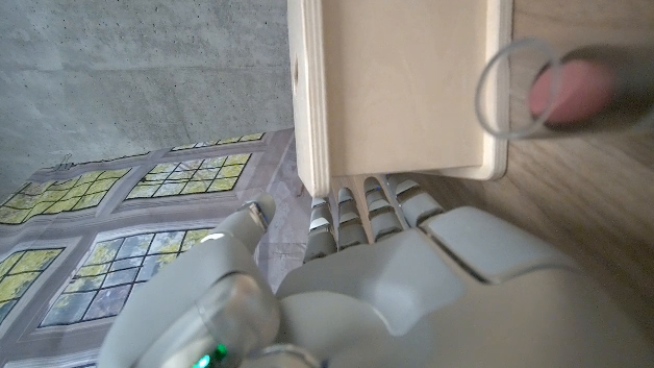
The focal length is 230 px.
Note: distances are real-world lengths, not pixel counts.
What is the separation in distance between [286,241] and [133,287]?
29.5 cm

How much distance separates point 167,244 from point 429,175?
533 mm

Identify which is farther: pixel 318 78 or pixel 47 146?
pixel 47 146

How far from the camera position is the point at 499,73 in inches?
5.05

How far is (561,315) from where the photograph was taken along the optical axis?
0.161 feet

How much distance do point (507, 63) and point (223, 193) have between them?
0.611 metres

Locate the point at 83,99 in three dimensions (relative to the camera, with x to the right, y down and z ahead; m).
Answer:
(-0.837, -0.266, 0.774)

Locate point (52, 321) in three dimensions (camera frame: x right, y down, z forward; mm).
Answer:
(-472, 217, 380)

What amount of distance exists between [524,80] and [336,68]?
98mm

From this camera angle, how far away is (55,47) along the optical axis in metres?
0.679

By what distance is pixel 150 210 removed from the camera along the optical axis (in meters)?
0.560

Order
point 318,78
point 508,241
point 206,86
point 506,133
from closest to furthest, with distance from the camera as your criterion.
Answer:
1. point 508,241
2. point 318,78
3. point 506,133
4. point 206,86

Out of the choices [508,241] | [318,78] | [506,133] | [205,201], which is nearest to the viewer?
[508,241]

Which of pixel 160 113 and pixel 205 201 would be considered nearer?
pixel 205 201

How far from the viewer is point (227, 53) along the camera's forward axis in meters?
0.776

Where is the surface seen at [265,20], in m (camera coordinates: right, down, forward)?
(-0.199, -0.479, 0.741)

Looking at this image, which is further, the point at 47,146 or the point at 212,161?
the point at 47,146

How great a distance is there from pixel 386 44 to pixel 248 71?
82.7cm

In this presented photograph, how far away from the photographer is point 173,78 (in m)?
0.788

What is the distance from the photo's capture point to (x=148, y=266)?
1.475ft

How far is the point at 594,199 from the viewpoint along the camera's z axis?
99 mm

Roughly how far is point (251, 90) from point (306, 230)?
57.9cm

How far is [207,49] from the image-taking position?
29.83 inches
